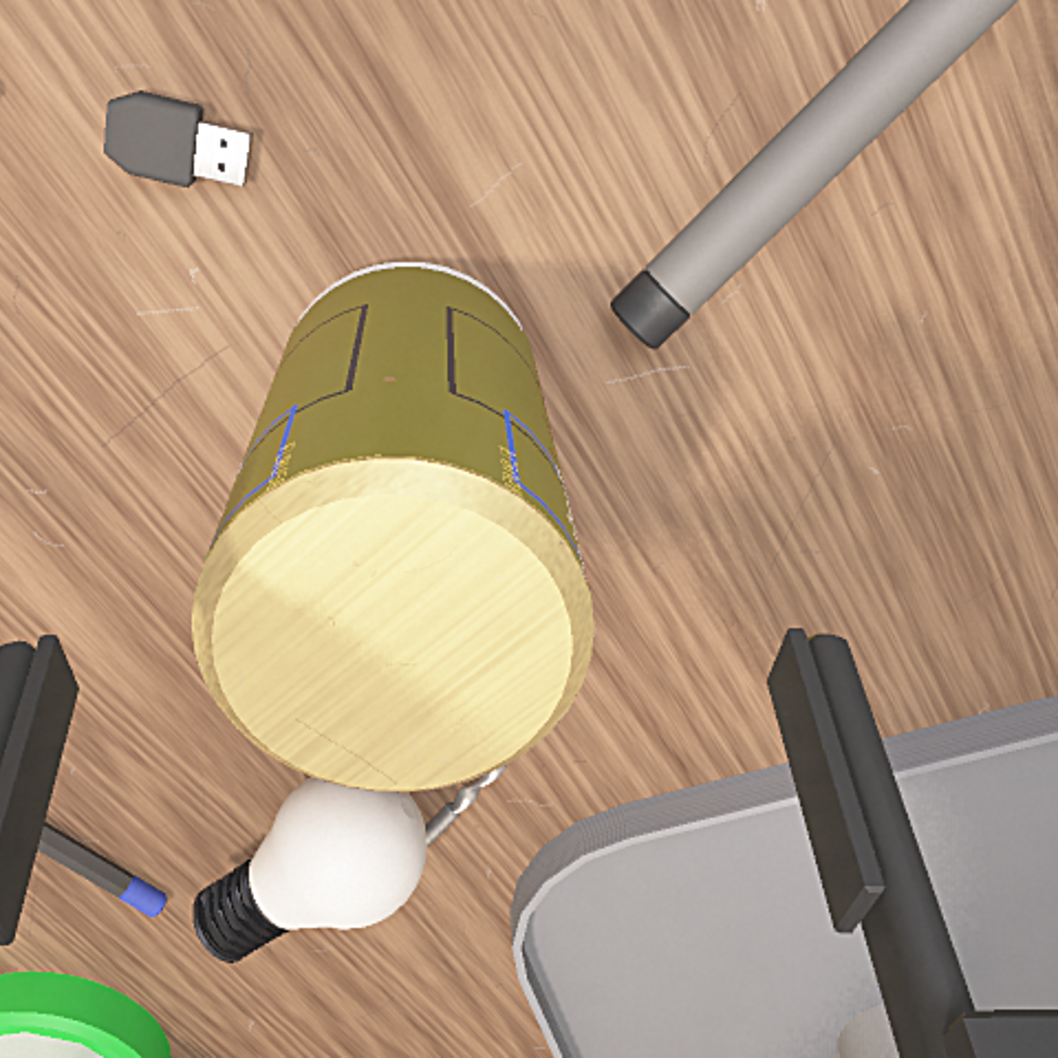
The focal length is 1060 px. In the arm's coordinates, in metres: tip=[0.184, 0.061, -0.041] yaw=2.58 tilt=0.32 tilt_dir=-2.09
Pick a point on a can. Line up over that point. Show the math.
Can: at (397, 545)
Spot straight below the gripper: (426, 553)
Gap right in the picture ≈ -0.005 m
Gap up in the picture ≈ 0.002 m
Picture right, in the arm's axes = (cos(yaw), sin(yaw)) = (cos(2.58), sin(2.58)) = (-0.846, 0.533)
Picture up, in the arm's axes = (-sin(yaw), cos(yaw)) = (-0.533, -0.846)
Move = gap right × picture right + gap up × picture up = -0.005 × (-0.846, 0.533) + 0.002 × (-0.533, -0.846) = (0.003, -0.004) m
Goal = tip + move = (0.184, 0.061) + (0.003, -0.004) = (0.187, 0.057) m
Length of the move = √(0.003² + (-0.004)²) = 0.005 m
Lined up to begin with (within 0.02 m)? 0.005 < 0.02, so yes
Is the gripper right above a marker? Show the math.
Marker: at (801, 162)
Spot straight below the gripper: (426, 553)
Gap right in the picture ≈ 0.083 m
Gap up in the picture ≈ 0.039 m
Picture right, in the arm's axes = (cos(yaw), sin(yaw)) = (cos(2.58), sin(2.58)) = (-0.846, 0.533)
Picture up, in the arm's axes = (-sin(yaw), cos(yaw)) = (-0.533, -0.846)
Move = gap right × picture right + gap up × picture up = 0.083 × (-0.846, 0.533) + 0.039 × (-0.533, -0.846) = (-0.091, 0.011) m
Goal = tip + move = (0.184, 0.061) + (-0.091, 0.011) = (0.093, 0.072) m
Length of the move = √((-0.091)² + 0.011²) = 0.092 m
Lined up (within 0.02 m)? 0.092 ≥ 0.02, so no
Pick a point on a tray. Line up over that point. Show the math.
Tray: at (1008, 860)
Spot straight below the gripper: (426, 553)
Gap right in the picture ≈ 0.194 m
Gap up in the picture ≈ -0.190 m
Picture right, in the arm's axes = (cos(yaw), sin(yaw)) = (cos(2.58), sin(2.58)) = (-0.846, 0.533)
Picture up, in the arm's axes = (-sin(yaw), cos(yaw)) = (-0.533, -0.846)
Move = gap right × picture right + gap up × picture up = 0.194 × (-0.846, 0.533) + (-0.190) × (-0.533, -0.846) = (-0.063, 0.264) m
Goal = tip + move = (0.184, 0.061) + (-0.063, 0.264) = (0.121, 0.325) m
Length of the move = √((-0.063)² + 0.264²) = 0.271 m
Lined up to begin with (within 0.02 m)? 0.271 ≥ 0.02, so no
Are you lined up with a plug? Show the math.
Plug: at (173, 142)
Spot straight below the gripper: (426, 553)
Gap right in the picture ≈ -0.059 m
Gap up in the picture ≈ 0.042 m
Picture right, in the arm's axes = (cos(yaw), sin(yaw)) = (cos(2.58), sin(2.58)) = (-0.846, 0.533)
Picture up, in the arm's axes = (-sin(yaw), cos(yaw)) = (-0.533, -0.846)
Move = gap right × picture right + gap up × picture up = -0.059 × (-0.846, 0.533) + 0.042 × (-0.533, -0.846) = (0.028, -0.067) m
Goal = tip + move = (0.184, 0.061) + (0.028, -0.067) = (0.212, -0.006) m
Length of the move = √(0.028² + (-0.067)²) = 0.073 m
Lined up (within 0.02 m)? 0.073 ≥ 0.02, so no
